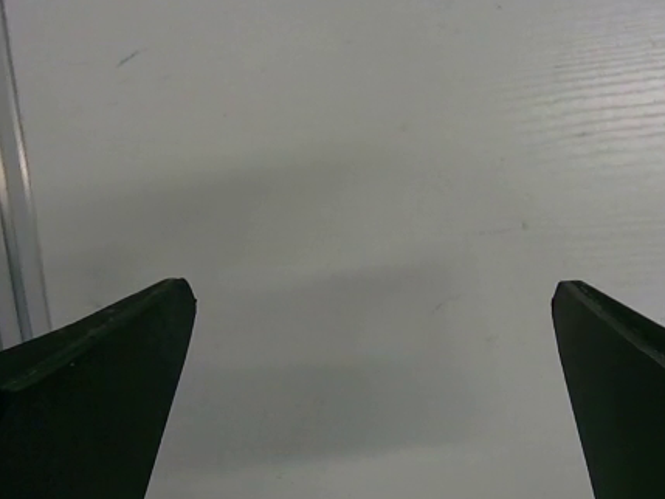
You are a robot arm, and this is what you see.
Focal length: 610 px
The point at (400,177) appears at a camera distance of 0.235 meters.
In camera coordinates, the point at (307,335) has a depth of 0.251 meters.
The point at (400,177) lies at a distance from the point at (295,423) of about 0.112 meters.
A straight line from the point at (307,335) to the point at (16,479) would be 0.167 meters long.
